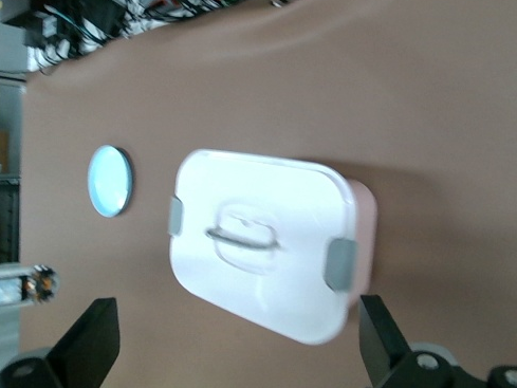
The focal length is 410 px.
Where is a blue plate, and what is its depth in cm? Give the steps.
Location: (109, 177)
Edge pixels: (109, 145), (109, 217)
Span in pixels = 217 - 145 = 72 px
Real span ≈ 19.0 cm
Distance = focal length * real span / span in pixels = 410 * 19.0 / 72 = 108.2 cm
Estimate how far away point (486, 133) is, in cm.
55.0
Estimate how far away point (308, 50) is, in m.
0.727
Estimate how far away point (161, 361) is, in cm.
95.4
